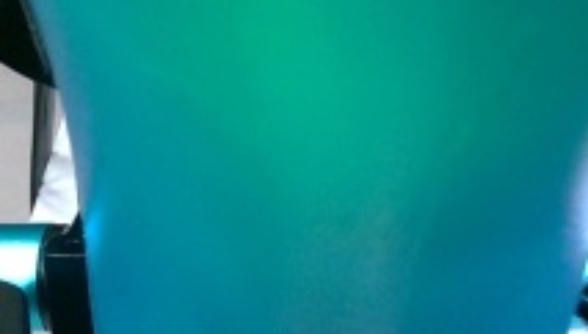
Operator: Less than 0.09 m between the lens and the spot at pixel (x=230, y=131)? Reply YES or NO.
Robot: YES
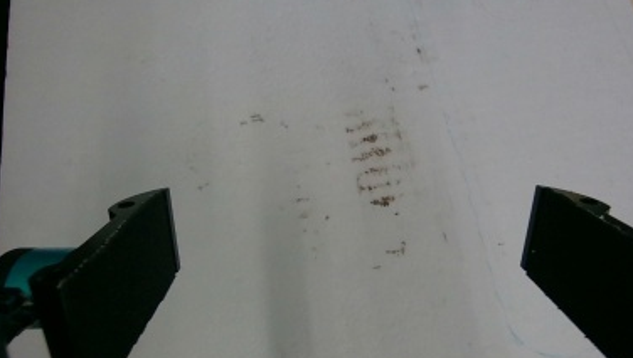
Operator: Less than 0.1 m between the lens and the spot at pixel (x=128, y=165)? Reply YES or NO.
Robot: NO
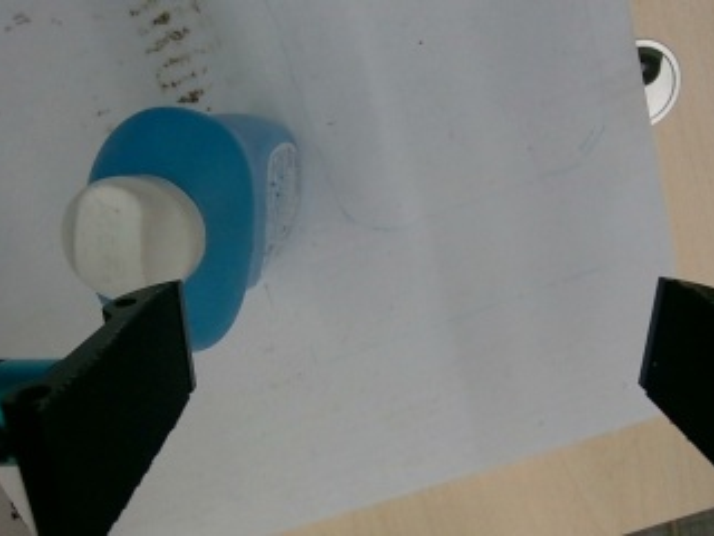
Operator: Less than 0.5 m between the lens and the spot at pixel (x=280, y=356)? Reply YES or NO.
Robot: YES
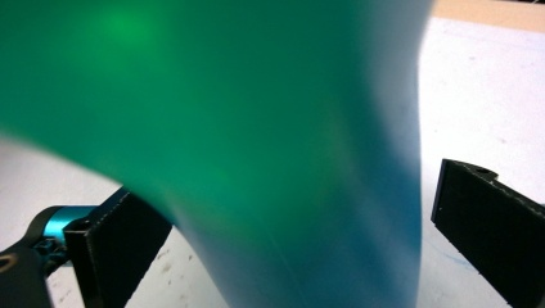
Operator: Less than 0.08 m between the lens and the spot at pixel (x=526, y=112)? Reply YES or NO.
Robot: NO
